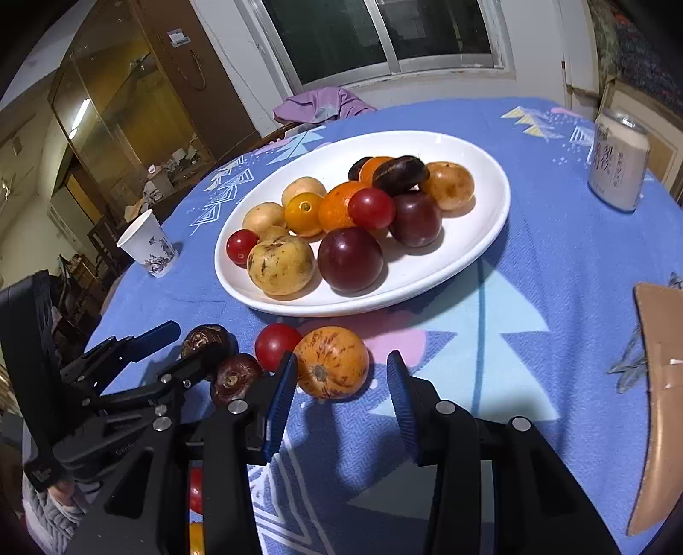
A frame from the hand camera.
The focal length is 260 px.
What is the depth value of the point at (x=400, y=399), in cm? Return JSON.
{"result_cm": 9.3}
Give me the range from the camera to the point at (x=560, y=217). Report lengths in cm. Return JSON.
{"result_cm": 15.8}
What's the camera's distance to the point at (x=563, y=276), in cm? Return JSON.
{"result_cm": 13.0}
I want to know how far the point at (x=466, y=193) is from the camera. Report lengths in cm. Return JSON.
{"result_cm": 16.5}
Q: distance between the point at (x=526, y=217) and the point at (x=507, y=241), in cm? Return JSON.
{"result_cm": 3.8}
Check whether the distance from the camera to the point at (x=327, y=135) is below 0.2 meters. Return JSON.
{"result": false}
